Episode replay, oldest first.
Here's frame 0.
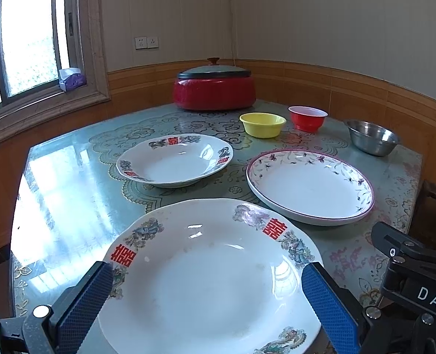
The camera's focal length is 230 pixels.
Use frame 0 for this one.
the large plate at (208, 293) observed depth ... 19 cm.
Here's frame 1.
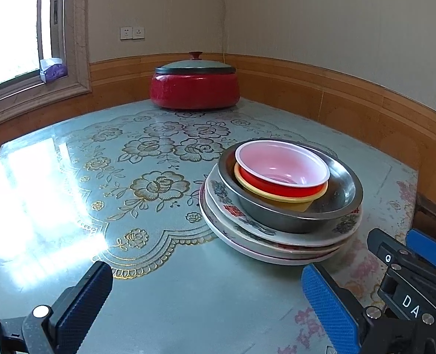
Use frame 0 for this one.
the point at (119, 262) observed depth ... 19 cm.
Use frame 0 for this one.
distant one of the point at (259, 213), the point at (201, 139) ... The point at (201, 139).
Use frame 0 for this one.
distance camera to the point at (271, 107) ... 87 cm.
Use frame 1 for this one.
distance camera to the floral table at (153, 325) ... 17 cm.
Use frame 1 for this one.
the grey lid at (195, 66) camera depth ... 67 cm.
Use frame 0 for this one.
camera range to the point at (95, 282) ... 8 cm.
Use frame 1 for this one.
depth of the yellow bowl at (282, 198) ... 23 cm.
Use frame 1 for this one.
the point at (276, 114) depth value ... 76 cm.
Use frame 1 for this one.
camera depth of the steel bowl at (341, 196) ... 26 cm.
